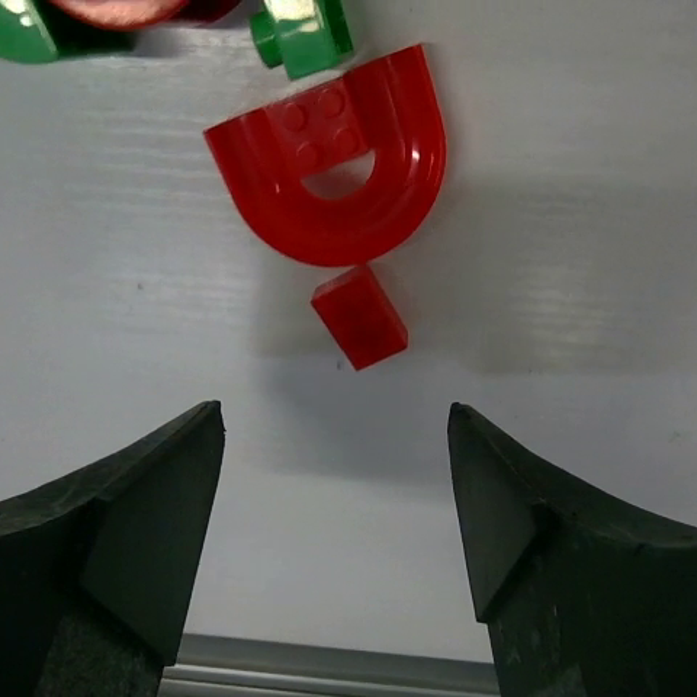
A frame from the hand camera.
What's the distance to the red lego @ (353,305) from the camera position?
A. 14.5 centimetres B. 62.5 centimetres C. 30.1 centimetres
A.
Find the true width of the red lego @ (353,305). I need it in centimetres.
1.8 centimetres
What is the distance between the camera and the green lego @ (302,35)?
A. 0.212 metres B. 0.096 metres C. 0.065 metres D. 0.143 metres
B.
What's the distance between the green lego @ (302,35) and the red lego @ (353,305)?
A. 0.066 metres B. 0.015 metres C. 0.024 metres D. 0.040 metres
A.
